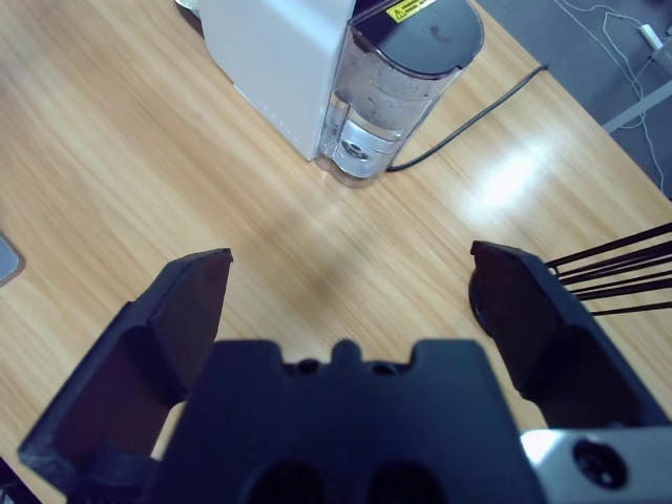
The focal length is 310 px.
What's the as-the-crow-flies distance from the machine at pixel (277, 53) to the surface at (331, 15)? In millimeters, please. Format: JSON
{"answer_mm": 79}
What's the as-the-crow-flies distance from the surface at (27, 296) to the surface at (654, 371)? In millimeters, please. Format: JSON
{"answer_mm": 711}
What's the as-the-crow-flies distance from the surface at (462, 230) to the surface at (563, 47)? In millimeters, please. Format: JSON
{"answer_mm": 2117}
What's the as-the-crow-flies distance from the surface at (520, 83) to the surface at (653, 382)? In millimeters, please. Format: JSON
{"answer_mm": 454}
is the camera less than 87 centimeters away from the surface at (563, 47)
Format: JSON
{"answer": false}
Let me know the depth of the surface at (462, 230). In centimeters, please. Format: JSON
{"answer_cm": 38.4}
